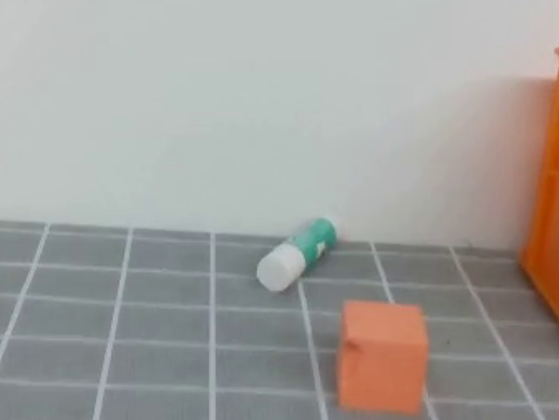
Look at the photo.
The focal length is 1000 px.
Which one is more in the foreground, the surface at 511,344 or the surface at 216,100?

the surface at 511,344

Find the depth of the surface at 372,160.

59.3 centimetres

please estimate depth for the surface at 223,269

55.2 centimetres

